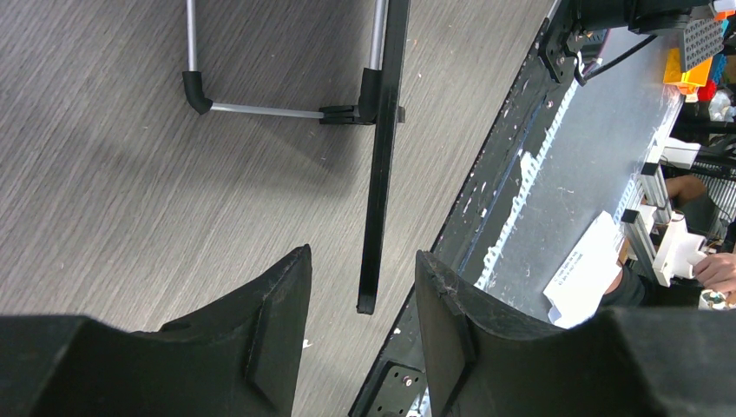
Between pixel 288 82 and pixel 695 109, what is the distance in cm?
348.4

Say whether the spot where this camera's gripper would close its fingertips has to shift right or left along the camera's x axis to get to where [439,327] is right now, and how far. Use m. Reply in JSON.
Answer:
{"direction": "right", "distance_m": 0.020}

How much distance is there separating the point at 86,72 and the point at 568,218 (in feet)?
2.135

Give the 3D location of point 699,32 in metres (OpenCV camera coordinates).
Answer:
(0.602, -0.323, 0.674)

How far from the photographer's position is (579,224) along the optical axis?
65.5 cm

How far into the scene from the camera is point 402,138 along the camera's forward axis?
35.7 centimetres

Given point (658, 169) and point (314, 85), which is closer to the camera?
point (314, 85)

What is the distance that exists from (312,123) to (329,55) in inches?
2.14

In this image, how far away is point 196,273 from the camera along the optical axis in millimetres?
264

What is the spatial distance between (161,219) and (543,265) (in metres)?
0.557

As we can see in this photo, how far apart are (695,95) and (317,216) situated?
3.169ft

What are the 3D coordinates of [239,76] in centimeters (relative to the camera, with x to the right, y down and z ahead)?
(-8.7, -9.1, 25.2)

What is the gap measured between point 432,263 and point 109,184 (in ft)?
0.666

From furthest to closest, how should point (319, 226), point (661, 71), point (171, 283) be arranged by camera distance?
point (661, 71) > point (319, 226) > point (171, 283)

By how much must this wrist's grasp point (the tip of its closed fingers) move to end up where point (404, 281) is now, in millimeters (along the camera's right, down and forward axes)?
(42, 58, 254)

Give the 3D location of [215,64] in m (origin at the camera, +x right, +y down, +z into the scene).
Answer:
(-0.098, -0.095, 0.242)

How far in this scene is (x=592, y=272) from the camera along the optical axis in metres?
0.699

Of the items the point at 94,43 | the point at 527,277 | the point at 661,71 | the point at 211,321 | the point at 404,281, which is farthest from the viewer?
the point at 661,71

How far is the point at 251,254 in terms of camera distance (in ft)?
0.940

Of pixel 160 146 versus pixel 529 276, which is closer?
pixel 160 146

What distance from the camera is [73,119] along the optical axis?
0.203m

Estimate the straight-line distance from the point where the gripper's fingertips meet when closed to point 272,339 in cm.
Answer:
6.6

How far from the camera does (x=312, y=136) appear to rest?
297 millimetres

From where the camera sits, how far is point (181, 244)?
9.98 inches

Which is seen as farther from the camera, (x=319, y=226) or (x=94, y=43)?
(x=319, y=226)

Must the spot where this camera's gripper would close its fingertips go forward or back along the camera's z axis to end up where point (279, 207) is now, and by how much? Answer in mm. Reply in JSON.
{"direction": "forward", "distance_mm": 143}

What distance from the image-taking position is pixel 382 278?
15.02 inches
